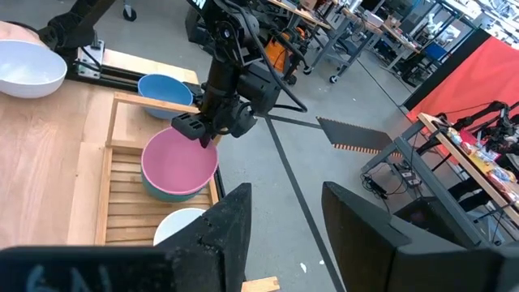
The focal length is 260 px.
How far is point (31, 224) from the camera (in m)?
0.446
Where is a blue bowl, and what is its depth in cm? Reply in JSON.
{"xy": [160, 88], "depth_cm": 77.4}
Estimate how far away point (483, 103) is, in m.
3.785
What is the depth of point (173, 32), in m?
2.863
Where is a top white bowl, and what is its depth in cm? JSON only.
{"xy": [33, 67], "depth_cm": 61.7}
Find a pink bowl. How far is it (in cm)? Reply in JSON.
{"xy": [179, 165], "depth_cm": 59.4}
